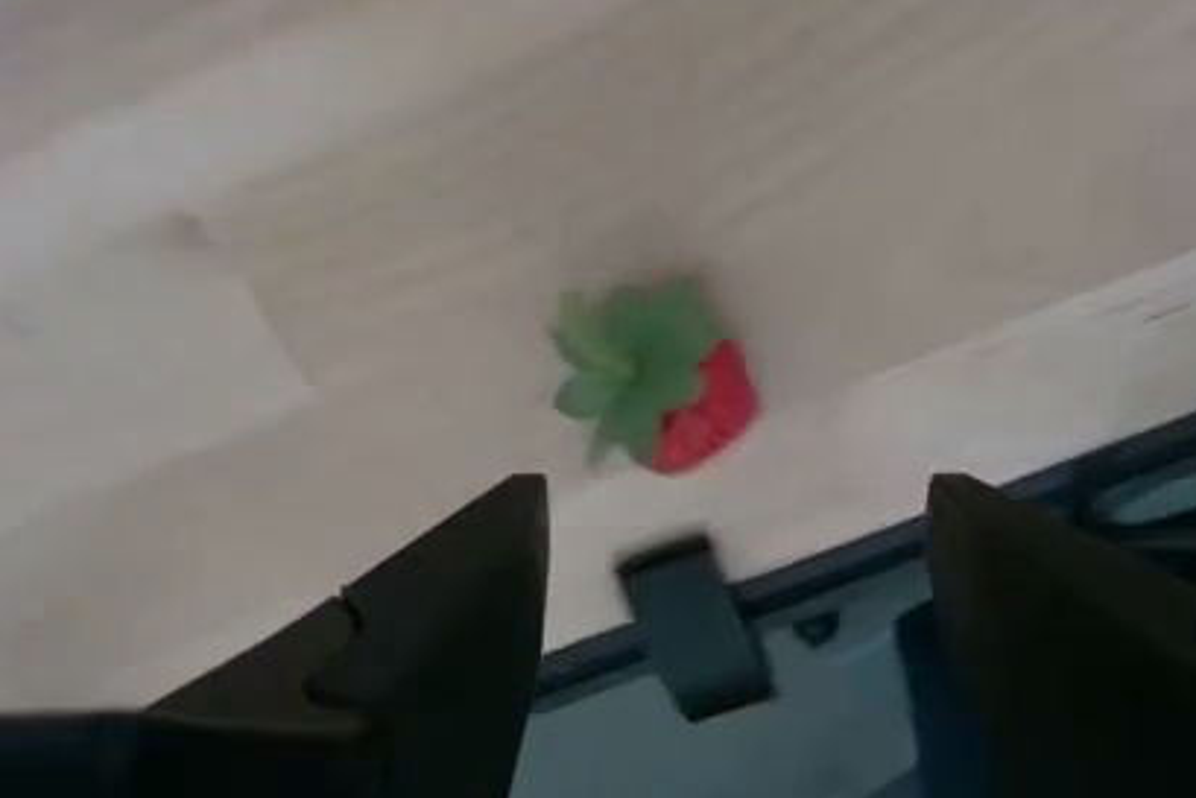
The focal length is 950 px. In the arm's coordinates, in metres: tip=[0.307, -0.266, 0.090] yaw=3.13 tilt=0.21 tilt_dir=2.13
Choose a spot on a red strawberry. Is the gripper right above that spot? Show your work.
Red strawberry: at (700, 425)
Where the gripper would land: (655, 220)
Offset right in the picture: about 0.004 m
Offset up in the picture: about -0.028 m
Picture right, in the arm's axes = (cos(yaw), sin(yaw)) = (cos(3.13), sin(3.13)) = (-1.000, 0.012)
Picture up, in the arm's axes = (-sin(yaw), cos(yaw)) = (-0.012, -1.000)
Move = offset right * picture right + offset up * picture up = 0.004 * (-1.000, 0.012) + (-0.028) * (-0.012, -1.000) = (-0.004, 0.028) m
Target = tip + move = (0.307, -0.266) + (-0.004, 0.028) = (0.303, -0.238) m
Distance to move = sqrt((-0.004)^2 + 0.028^2) = 0.028 m
Lined up (within 0.02 m)? 0.028 >= 0.02, so no
